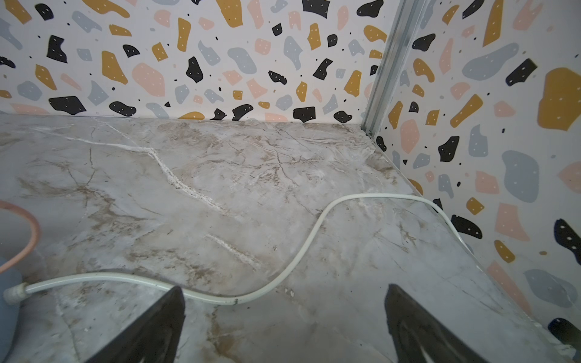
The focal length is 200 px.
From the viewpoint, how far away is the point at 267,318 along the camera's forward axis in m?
0.168

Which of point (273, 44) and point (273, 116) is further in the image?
point (273, 116)

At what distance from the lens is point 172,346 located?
85 millimetres

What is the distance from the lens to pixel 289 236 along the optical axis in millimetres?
230

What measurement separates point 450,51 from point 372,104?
0.164 m

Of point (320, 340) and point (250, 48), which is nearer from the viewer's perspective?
point (320, 340)

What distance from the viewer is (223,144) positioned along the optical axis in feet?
1.198

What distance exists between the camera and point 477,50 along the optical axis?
294mm

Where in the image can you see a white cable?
(303, 250)

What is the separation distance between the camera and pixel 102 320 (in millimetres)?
157

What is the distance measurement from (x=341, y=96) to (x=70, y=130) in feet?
1.734

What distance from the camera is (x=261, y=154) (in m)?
0.350

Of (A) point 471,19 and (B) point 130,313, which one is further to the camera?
(A) point 471,19

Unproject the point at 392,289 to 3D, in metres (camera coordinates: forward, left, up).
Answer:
(0.091, -0.047, -0.045)

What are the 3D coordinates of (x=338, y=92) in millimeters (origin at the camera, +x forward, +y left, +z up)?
(474, -122, 192)

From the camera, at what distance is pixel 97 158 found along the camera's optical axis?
0.302m

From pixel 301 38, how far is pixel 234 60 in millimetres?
140

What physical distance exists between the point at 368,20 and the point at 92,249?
1.777ft
